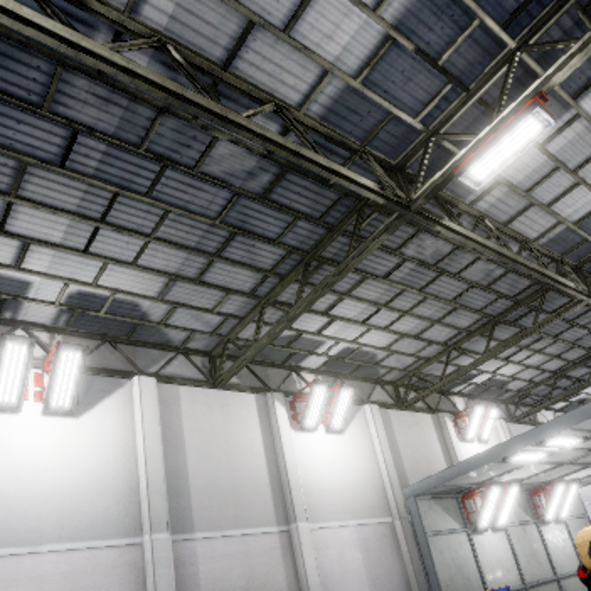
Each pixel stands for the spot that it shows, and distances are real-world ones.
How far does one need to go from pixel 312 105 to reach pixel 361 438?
1098cm

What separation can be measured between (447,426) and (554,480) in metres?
4.39

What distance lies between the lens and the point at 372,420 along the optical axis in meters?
17.6

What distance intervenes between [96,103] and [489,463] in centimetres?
1120

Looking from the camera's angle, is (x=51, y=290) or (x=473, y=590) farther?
(x=473, y=590)

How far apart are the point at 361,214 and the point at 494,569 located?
1099 centimetres

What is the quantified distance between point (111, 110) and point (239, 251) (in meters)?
3.98

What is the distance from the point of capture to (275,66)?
350 inches

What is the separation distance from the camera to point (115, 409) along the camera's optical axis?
12.9 m

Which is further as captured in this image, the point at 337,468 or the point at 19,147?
the point at 337,468

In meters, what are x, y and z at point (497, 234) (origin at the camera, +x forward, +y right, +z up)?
(12.45, 4.73, 1.34)

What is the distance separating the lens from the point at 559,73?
831 centimetres

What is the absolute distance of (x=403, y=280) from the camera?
14266mm

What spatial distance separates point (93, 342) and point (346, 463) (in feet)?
26.0

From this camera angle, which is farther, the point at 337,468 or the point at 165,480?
the point at 337,468

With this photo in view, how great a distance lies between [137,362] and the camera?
14035mm

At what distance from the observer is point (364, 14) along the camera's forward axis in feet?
27.8

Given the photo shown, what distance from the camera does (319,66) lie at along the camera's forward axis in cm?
901

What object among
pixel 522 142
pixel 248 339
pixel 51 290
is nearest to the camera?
pixel 522 142

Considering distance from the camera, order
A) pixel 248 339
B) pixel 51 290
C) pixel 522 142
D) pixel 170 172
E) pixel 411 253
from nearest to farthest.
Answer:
pixel 522 142 → pixel 170 172 → pixel 51 290 → pixel 411 253 → pixel 248 339

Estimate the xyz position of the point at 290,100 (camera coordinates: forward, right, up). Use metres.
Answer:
(9.41, -0.02, 3.07)

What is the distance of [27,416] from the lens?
11694 millimetres

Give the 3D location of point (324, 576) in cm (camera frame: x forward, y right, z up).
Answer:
(1328, 76, -746)
